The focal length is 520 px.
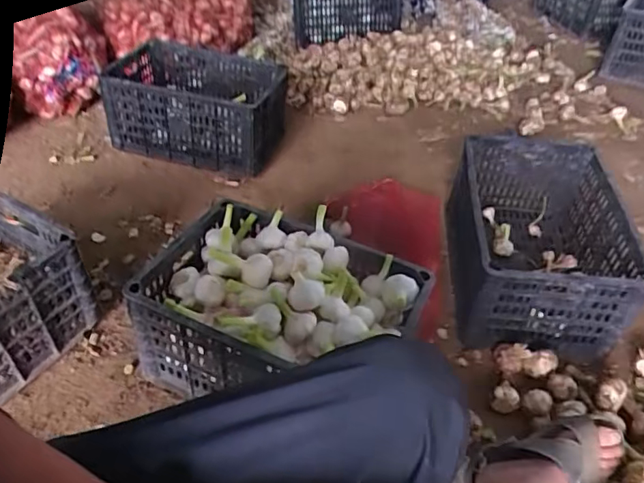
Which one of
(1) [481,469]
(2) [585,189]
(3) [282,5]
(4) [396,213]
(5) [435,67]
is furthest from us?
(3) [282,5]

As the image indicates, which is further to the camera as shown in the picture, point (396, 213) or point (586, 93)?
point (586, 93)

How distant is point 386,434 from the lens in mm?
337

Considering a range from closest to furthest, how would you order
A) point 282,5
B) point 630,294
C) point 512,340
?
point 630,294, point 512,340, point 282,5

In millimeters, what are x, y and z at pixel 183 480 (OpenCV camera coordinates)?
(-95, 164, 359)

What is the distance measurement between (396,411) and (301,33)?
2013 mm

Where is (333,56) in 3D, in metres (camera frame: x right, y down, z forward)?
(0.042, -0.659, 1.858)

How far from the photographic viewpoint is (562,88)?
192.4 centimetres

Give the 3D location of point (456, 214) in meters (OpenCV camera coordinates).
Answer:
(0.334, -0.067, 1.295)

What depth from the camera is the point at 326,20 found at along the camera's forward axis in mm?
1995

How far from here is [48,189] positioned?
1.363m

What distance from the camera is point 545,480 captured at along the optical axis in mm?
692

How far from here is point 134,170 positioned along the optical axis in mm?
1422

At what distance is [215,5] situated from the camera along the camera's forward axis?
6.282ft

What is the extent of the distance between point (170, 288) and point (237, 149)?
2.003 ft

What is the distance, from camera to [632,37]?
170.2cm

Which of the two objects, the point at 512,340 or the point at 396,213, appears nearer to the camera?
the point at 512,340

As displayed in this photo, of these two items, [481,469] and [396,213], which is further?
[396,213]

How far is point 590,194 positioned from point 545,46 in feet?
4.408

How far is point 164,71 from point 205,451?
56.33 inches

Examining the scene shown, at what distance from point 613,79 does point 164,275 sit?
1.718 meters

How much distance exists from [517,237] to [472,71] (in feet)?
2.917

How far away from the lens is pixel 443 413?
1.137ft
